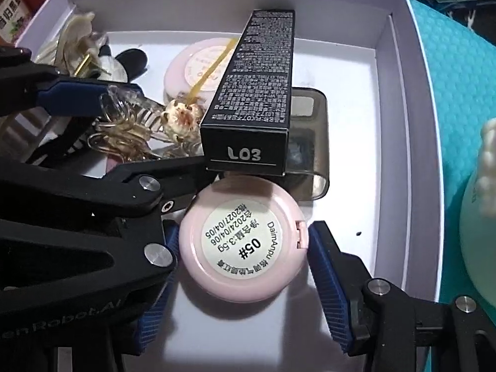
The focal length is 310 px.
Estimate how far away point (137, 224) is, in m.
0.073
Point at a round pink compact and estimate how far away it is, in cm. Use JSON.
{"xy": [243, 236], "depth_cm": 10.5}
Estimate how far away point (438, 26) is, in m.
0.181
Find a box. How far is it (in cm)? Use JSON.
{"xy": [246, 121], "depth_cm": 8.7}
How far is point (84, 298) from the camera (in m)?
0.046
